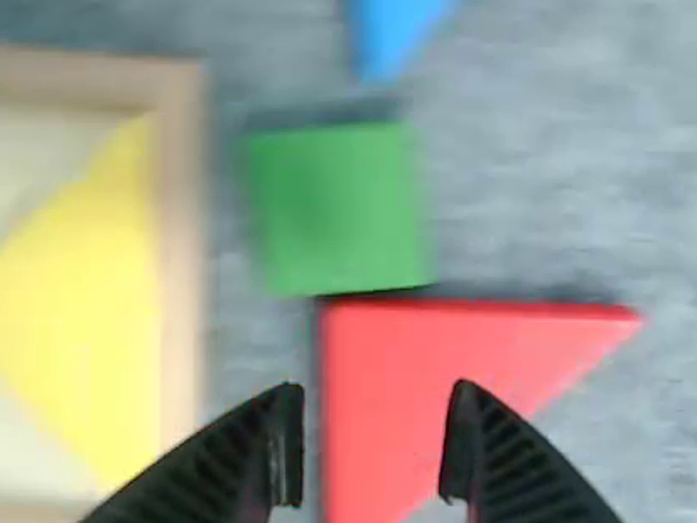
1. If the green square is towed to the right on screen, is it being pulled toward the yellow triangle located at (56, 312)?
no
2. Suppose the yellow triangle located at (56, 312) is to be moved into the red triangle located at (394, 355)'s column of the photo. Is the needed shift toward the left?
no
